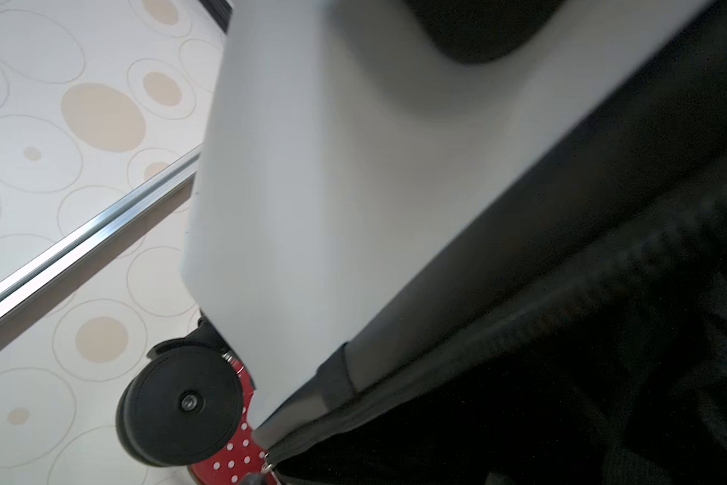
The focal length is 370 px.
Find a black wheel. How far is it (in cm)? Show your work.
Position in the image: (179, 409)
Edges: (142, 371), (220, 449)
Size in the image = √((220 - 142)² + (449 - 371)²) = 110 px
True size ≈ 5.8 cm
Distance from the camera = focal length · true size / size in the image = 370 · 5.8 / 110 = 19.5 cm
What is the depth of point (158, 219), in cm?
57.9
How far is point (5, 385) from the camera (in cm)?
43.1
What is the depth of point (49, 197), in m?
0.502
